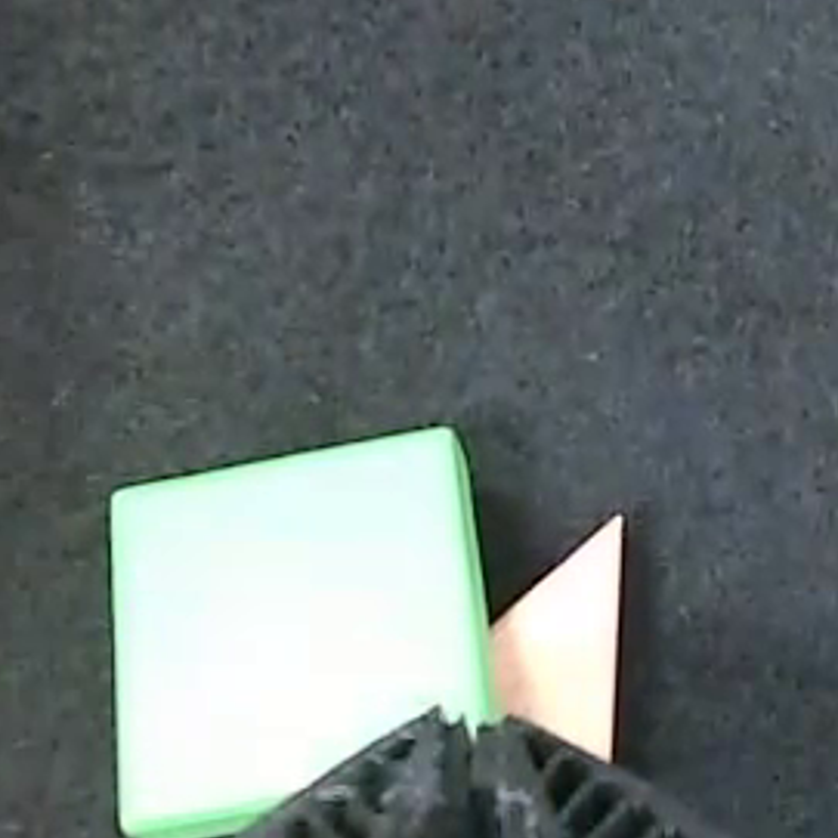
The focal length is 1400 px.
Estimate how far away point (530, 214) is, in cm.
15.4
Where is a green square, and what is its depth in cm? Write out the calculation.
Pixel: (292, 632)
Opposite edges: (111, 673), (485, 600)
Size in the image = sqrt((485 - 111)^2 + (673 - 600)^2) = 381 px
Physical size ≈ 3.6 cm
Distance = focal length * physical size / size in the image = 1400 * 3.6 / 381 = 13.2 cm
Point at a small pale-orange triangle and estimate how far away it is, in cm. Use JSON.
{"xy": [567, 660], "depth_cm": 13.9}
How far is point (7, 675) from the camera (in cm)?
14.4
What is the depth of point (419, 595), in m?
0.13
